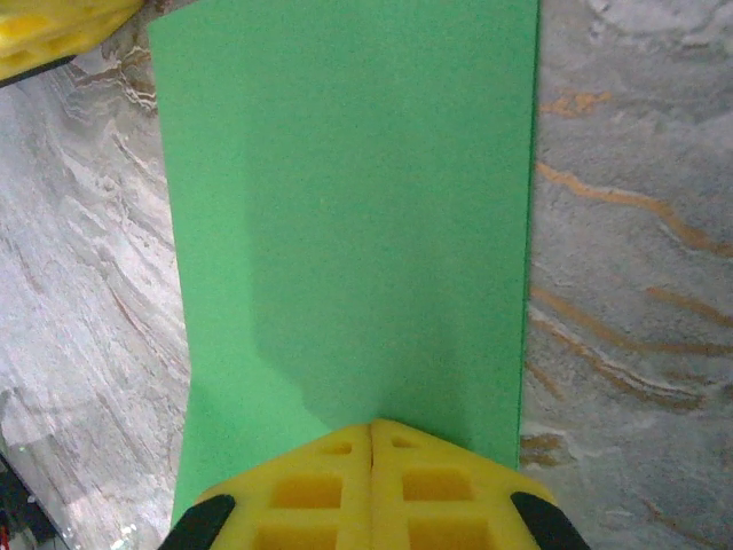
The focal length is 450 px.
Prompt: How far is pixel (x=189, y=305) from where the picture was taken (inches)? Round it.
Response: 5

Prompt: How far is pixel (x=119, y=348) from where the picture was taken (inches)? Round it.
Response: 7

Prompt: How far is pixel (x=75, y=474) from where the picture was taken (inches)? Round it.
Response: 9

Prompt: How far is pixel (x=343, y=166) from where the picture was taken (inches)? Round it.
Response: 3

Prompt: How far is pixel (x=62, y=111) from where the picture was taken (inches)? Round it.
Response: 6

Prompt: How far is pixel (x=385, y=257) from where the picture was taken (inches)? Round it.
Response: 3

